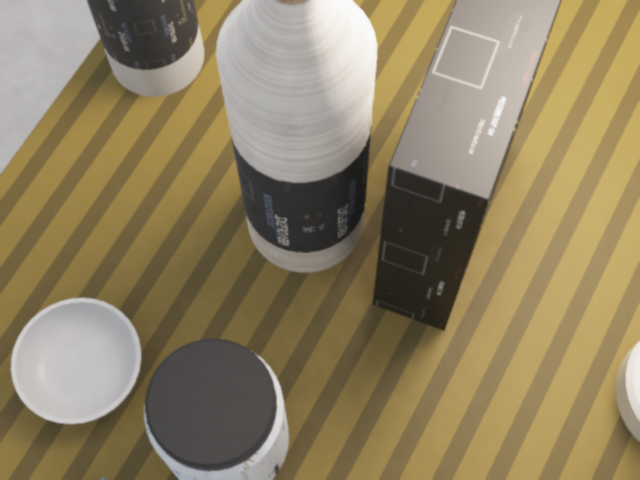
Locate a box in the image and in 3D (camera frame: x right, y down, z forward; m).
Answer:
[456, 152], at (0.072, -0.046, 0.548)

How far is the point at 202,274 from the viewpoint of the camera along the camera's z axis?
0.767 meters

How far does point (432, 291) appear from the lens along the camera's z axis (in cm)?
68.6

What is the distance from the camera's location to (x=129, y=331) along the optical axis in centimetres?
73.0

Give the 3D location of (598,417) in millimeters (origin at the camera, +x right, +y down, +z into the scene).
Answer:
(194, 124, 724)

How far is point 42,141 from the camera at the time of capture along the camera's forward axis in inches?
31.90

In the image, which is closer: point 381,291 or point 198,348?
point 198,348

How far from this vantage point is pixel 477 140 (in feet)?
1.807

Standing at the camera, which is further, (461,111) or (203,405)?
(203,405)

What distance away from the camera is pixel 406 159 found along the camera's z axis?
1.794 feet

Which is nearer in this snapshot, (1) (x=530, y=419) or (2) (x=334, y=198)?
(2) (x=334, y=198)

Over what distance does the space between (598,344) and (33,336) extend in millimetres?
403

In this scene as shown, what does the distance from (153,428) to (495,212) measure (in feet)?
1.042

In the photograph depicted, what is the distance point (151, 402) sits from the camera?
61.5 cm

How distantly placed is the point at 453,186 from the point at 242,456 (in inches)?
7.95

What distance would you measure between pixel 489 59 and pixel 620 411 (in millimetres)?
289

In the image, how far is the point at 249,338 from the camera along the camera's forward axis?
748 millimetres

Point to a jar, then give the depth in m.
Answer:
(217, 413), 0.612 m

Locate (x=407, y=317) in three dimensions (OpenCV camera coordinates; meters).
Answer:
(0.063, 0.056, 0.752)
